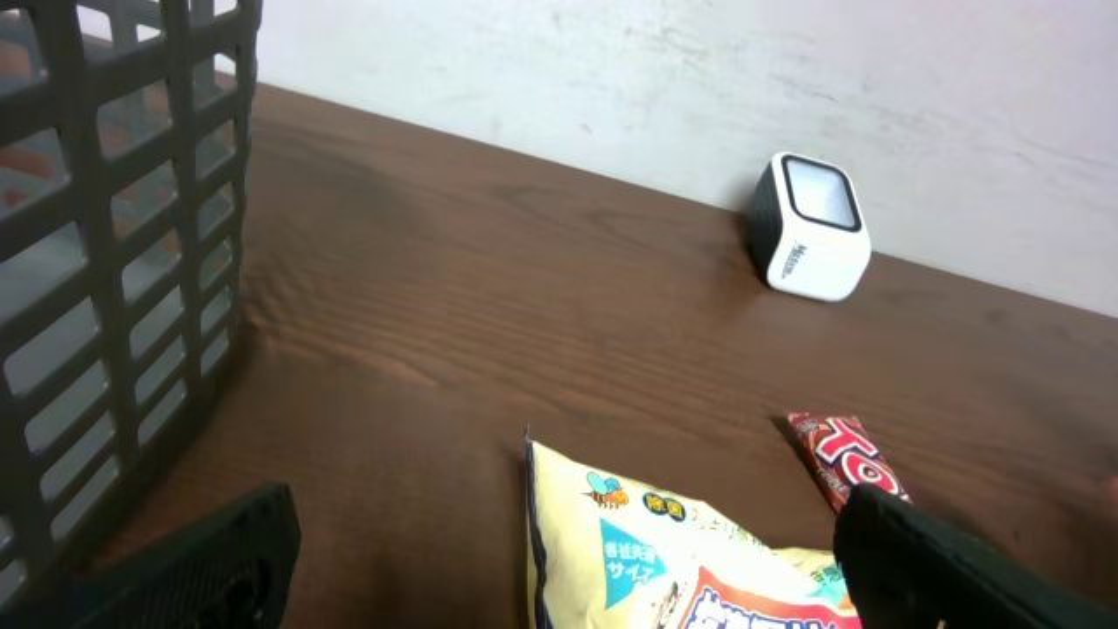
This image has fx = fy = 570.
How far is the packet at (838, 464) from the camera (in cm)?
34.2
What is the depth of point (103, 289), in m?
0.14
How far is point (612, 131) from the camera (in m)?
0.56
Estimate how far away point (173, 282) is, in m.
0.18
